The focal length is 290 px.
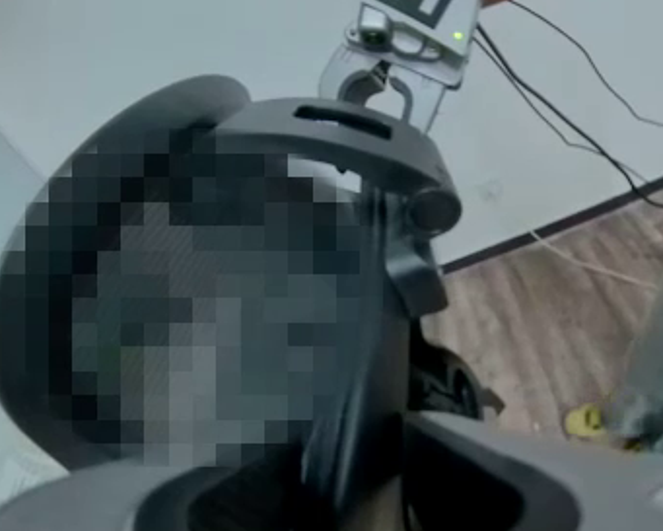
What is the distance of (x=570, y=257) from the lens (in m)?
1.015

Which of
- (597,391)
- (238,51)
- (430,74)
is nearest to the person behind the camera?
(430,74)

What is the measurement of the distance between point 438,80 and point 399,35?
5.5 centimetres

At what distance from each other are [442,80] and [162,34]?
1090 mm

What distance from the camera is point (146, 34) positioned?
79.2 cm

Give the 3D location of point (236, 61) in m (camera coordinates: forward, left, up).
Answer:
(0.867, 0.324, 0.694)

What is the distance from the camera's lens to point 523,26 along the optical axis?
681 millimetres

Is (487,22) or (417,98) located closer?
(417,98)

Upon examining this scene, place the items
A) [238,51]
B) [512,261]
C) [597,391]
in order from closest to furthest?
1. [597,391]
2. [238,51]
3. [512,261]

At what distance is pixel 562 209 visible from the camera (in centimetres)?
106.2

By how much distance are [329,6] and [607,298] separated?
136.4 centimetres

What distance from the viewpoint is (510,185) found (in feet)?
3.416

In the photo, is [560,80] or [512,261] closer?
[560,80]

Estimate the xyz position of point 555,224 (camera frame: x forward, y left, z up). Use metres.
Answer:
(1.099, -0.979, 0.187)

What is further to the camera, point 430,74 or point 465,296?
point 465,296

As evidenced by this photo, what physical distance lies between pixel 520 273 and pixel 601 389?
57.6 centimetres

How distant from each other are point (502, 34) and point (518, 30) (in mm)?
55

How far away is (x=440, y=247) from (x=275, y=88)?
3.054 feet

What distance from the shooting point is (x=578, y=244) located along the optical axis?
1026mm

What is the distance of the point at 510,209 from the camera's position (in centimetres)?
110.6

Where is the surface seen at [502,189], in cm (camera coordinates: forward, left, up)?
(105.6, -67.9, 30.8)

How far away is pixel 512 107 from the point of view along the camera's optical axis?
0.858 metres

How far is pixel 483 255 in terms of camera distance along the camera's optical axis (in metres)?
1.260
